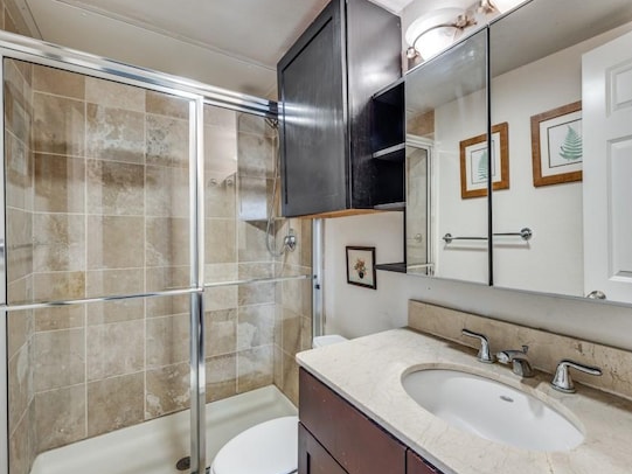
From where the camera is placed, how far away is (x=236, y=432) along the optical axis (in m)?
2.06

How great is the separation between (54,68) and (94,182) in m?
0.70

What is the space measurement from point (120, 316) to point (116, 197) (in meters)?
0.73

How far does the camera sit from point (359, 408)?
2.57 feet

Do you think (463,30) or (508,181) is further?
(463,30)

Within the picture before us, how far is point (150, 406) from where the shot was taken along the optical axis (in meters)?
2.05

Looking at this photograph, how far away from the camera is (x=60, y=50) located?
129 cm

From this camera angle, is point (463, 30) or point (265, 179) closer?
point (463, 30)

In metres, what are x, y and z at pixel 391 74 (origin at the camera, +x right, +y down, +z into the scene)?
(0.33, -0.70, 1.30)

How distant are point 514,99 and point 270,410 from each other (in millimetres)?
2298

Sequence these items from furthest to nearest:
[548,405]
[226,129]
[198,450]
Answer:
[226,129], [198,450], [548,405]

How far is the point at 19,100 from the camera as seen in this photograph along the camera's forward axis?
151cm

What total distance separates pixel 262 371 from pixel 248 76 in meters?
2.07

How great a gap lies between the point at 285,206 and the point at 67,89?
1379mm

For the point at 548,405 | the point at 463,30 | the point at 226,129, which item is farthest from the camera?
the point at 226,129

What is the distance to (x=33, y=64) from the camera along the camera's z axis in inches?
53.7

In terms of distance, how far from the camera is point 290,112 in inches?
62.3

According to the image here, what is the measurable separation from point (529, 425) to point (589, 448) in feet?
0.76

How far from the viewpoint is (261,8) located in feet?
4.60

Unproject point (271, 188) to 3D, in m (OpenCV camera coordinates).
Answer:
(-0.30, -0.34, 2.18)

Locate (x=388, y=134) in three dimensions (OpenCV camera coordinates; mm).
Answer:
(312, -435, 1300)

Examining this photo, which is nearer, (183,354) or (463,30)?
(463,30)

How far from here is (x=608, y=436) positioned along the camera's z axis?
1.99 feet
